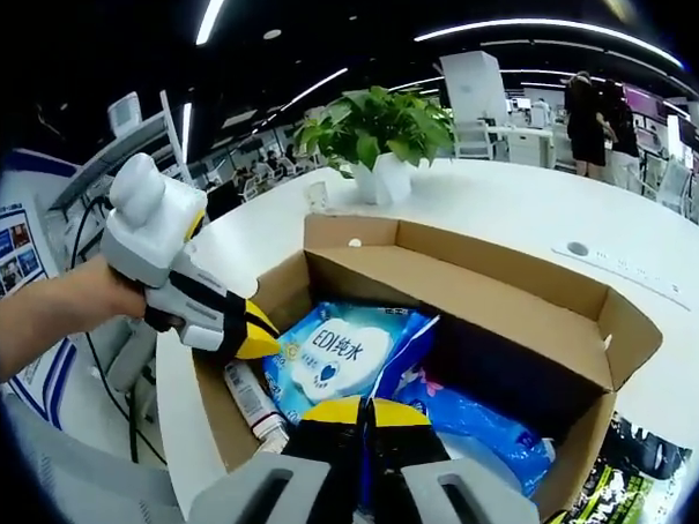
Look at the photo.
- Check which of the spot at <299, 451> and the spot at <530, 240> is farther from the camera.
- The spot at <530, 240> is the more distant one.
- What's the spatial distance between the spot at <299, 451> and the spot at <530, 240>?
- 0.405 meters
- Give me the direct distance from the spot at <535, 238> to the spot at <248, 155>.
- Around 6.314 meters, point to point.
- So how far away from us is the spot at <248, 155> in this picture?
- I'd say 5.313 meters.
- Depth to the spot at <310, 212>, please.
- It's 0.736 meters away.
